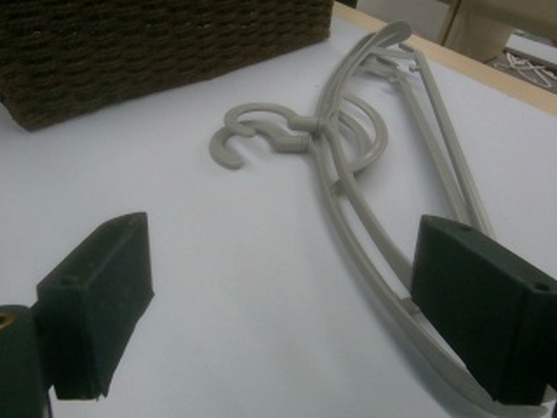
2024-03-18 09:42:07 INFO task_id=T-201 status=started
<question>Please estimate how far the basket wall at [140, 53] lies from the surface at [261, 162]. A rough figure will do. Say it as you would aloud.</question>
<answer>Six inches.</answer>
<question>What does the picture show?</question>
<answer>It shows a robot gripper's view of grey hangers on a white surface near a brown woven basket.</answer>
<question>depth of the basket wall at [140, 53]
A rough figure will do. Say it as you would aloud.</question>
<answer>Thirteen inches.</answer>
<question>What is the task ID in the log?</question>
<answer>The task ID is T-201.</answer>
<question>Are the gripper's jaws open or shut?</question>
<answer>The jaws are open, with a wide gap between them.</answer>
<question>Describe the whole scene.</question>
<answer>Grey plastic clothes hangers lie on a white surface, with a dark brown woven basket behind them. Two dark gripper jaws come in from the left and right edges. A light wooden edge and some blurry background items show at the upper right.</answer>
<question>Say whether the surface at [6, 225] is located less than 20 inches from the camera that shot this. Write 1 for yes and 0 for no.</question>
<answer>1</answer>
